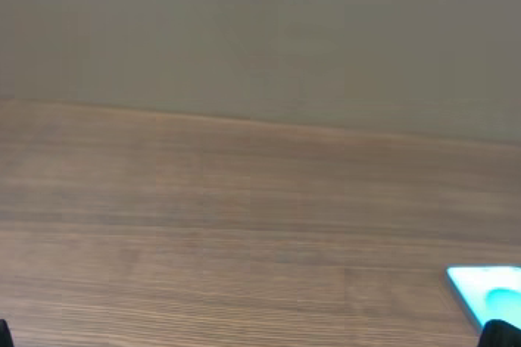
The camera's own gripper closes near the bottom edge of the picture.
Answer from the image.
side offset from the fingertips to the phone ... Right 19 cm
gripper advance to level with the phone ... 22 cm
